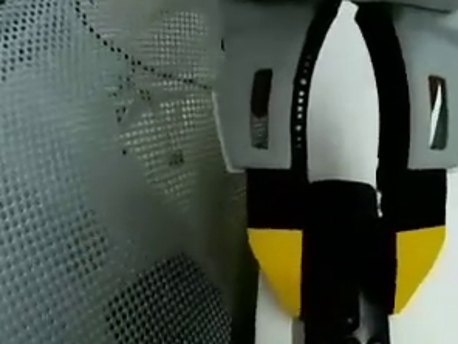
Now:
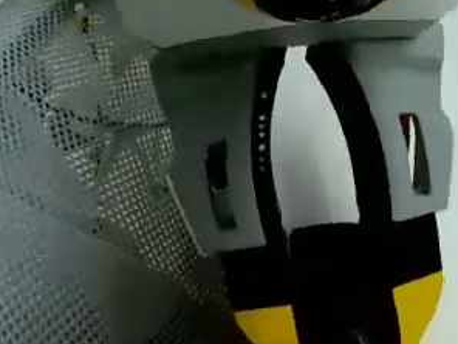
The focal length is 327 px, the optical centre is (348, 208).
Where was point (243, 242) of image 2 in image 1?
[271, 163]
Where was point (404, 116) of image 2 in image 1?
[433, 78]
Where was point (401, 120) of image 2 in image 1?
[430, 81]
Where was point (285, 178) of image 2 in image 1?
[312, 142]
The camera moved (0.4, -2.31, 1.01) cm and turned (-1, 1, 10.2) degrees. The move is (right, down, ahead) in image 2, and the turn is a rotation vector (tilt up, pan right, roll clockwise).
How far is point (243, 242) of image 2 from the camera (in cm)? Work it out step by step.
Same point in image 1: (271, 163)
Lens distortion: small
With the camera's turn undone = (271, 163) rotated by (1, -1, -10.2) degrees = (257, 172)
Disparity in y = 172 - 242 = -70 px
Pixels from centre = 172 - 208 = -36 px
Depth = (focal length × move down - pixels from centre × move ahead) / disparity = (327 × (-2.31) - (-36) × 1.01) / (-70) = (-755.37 - (-36.36)) / (-70) = -719.01 / (-70) = 10.3 cm
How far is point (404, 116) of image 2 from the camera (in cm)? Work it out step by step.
Same point in image 1: (433, 78)
Lens distortion: too large to triangulate
Depth by eye ≈ 10.2 cm
